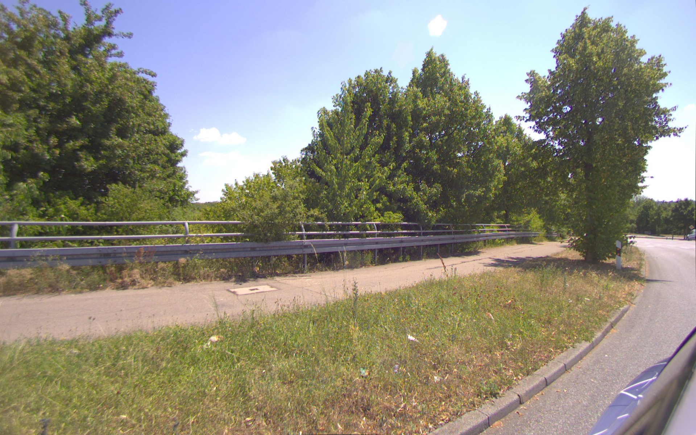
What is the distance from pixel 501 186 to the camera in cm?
2534

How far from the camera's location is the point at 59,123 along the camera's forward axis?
8332mm

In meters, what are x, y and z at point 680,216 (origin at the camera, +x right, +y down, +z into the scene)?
(66.35, 0.57, 70.72)

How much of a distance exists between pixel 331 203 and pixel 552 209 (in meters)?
28.4

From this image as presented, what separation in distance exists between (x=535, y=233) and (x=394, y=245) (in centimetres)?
1924

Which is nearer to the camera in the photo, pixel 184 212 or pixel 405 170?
pixel 184 212

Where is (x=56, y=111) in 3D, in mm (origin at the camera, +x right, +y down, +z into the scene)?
(-7064, -2411, 8866)

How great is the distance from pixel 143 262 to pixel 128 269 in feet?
0.86

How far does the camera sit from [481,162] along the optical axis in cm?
1501

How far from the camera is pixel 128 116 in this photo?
366 inches

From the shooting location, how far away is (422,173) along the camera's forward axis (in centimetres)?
1397

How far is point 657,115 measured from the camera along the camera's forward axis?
36.5ft

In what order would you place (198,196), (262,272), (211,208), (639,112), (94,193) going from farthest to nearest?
(198,196) > (639,112) > (211,208) > (94,193) > (262,272)

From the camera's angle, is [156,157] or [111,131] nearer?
[111,131]

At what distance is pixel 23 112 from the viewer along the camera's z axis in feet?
26.6

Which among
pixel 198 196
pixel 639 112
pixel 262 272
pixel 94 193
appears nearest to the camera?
pixel 262 272

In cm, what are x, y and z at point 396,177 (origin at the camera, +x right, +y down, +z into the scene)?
(180, -115, 1212)

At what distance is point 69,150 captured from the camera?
7.96 m

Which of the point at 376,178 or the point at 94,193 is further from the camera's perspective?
the point at 376,178

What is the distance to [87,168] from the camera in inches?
318

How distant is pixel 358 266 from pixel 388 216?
195 centimetres

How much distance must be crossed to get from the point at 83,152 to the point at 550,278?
11078 mm

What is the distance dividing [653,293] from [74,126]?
13.2 meters
